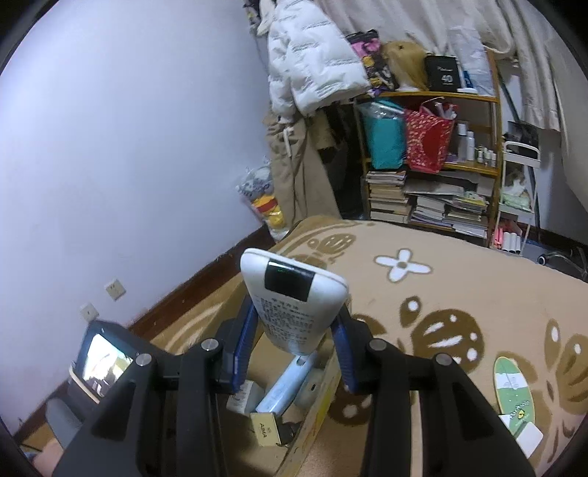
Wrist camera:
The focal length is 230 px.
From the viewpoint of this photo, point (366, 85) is 62 centimeters away.
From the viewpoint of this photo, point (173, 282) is 108 centimeters away.
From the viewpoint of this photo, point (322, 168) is 107 centimeters away.
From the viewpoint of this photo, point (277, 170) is 111 centimeters away.
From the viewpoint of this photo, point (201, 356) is 7 centimeters away.
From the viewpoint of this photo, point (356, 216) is 123 centimeters away.
